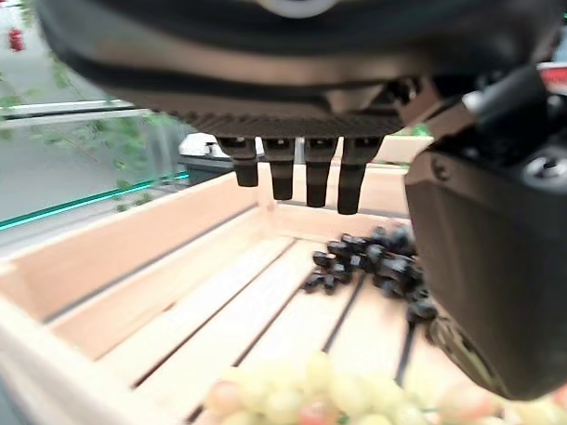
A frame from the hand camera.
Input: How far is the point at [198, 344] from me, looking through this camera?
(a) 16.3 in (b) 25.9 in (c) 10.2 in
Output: (c) 10.2 in
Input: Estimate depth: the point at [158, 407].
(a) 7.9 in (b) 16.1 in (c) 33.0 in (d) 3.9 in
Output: (a) 7.9 in
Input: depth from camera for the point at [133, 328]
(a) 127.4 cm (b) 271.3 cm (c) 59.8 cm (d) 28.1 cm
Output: (d) 28.1 cm
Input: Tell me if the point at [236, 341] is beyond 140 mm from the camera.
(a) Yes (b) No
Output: (a) Yes
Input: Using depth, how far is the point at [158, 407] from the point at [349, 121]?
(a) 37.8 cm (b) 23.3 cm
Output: (b) 23.3 cm
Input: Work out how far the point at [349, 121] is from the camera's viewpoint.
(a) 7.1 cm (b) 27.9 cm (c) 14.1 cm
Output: (a) 7.1 cm
